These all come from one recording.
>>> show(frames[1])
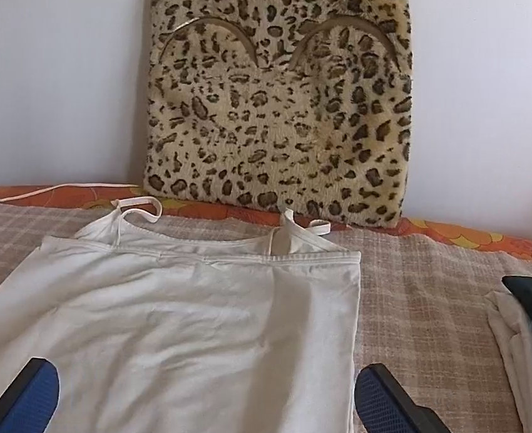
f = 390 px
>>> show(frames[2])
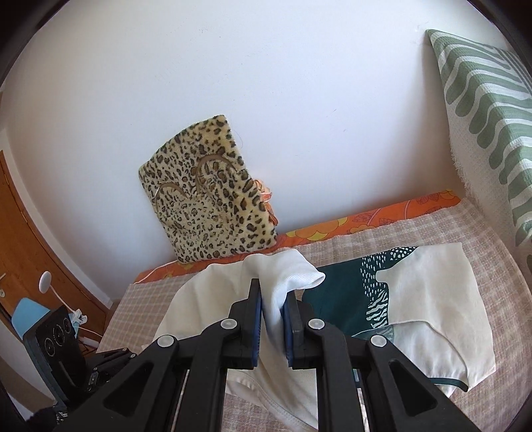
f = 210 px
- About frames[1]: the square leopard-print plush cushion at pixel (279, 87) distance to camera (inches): 19.6
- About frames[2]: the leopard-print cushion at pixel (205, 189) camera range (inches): 20.0
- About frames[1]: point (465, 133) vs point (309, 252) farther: point (465, 133)
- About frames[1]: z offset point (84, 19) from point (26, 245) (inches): 6.5
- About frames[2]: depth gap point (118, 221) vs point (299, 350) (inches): 25.1
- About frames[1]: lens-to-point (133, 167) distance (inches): 25.4
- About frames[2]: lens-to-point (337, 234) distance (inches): 17.5
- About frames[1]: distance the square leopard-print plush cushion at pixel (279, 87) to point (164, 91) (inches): 6.6
